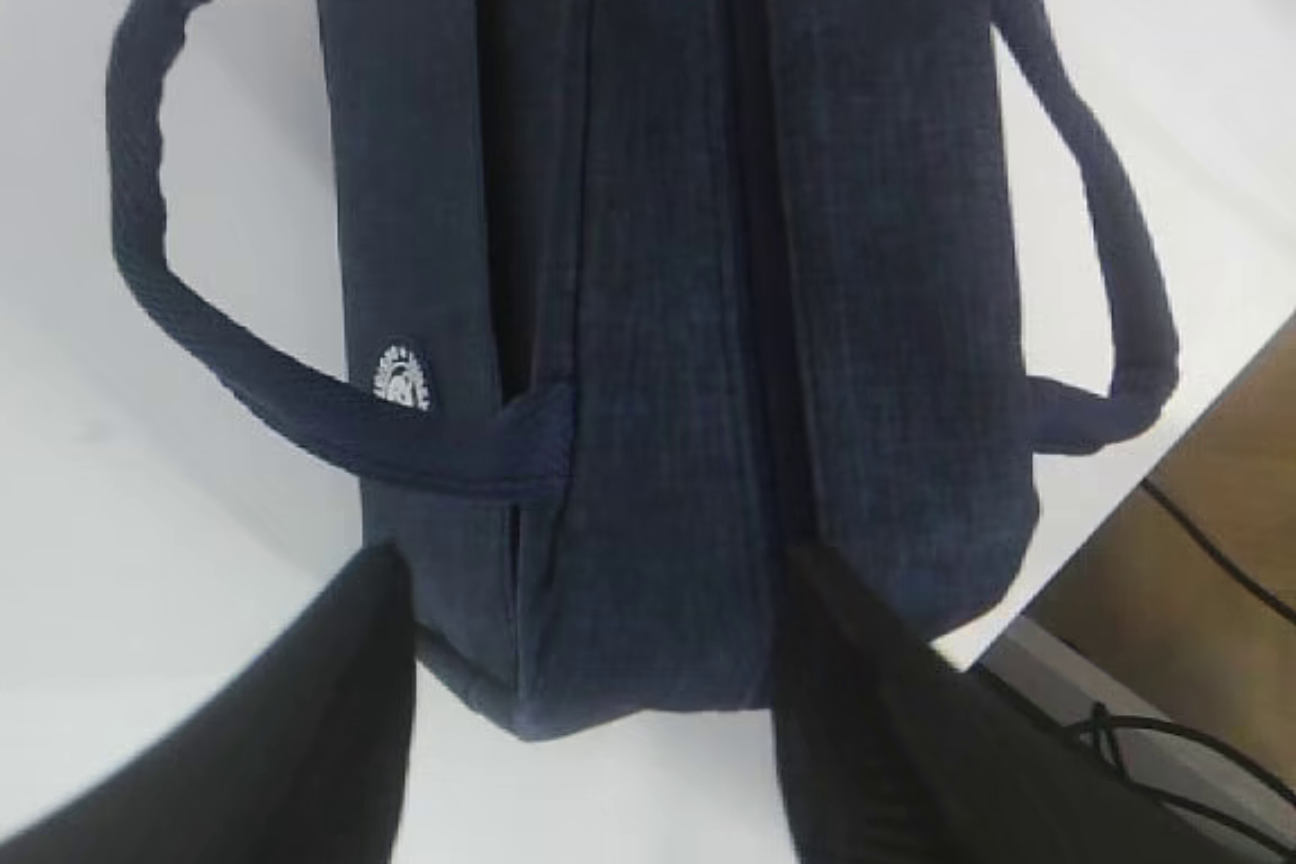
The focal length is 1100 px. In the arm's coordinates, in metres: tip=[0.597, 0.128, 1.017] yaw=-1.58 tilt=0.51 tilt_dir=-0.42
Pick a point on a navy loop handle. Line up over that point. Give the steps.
Navy loop handle: at (509, 457)
Spot straight below the gripper: (497, 569)
Error right in the image: about 0.002 m
Error up in the image: about 0.020 m
Image right, in the arm's axes = (cos(yaw), sin(yaw)) = (cos(-1.58), sin(-1.58)) = (-0.009, -1.000)
Image up, in the arm's axes = (-sin(yaw), cos(yaw)) = (1.000, -0.009)
Move = error right * image right + error up * image up = 0.002 * (-0.009, -1.000) + 0.020 * (1.000, -0.009) = (0.020, -0.002) m
New position = tip + move = (0.597, 0.128) + (0.020, -0.002) = (0.617, 0.126) m
Distance to move = sqrt(0.020^2 + (-0.002)^2) = 0.02010 m
Already lined up (within 0.02 m)? 0.02010 >= 0.02, so no
